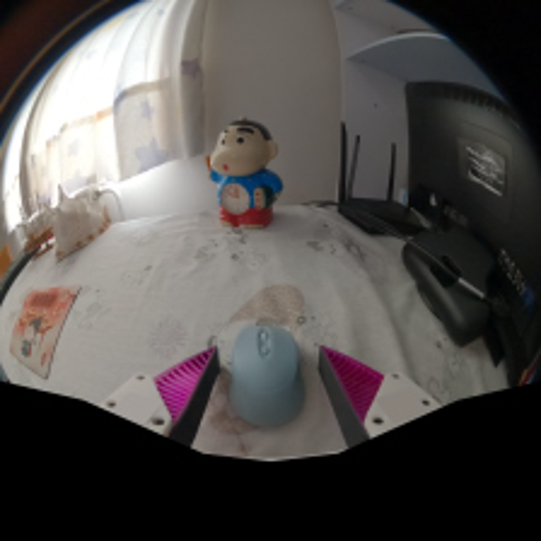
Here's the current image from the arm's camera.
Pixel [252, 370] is 3.2 centimetres above the table.
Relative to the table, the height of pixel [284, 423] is 0.0 centimetres.
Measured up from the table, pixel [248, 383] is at 2.9 centimetres.
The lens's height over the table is 18.9 centimetres.
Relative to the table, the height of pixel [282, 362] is 3.2 centimetres.
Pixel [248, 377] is 3.0 centimetres above the table.
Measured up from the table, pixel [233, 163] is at 13.3 centimetres.
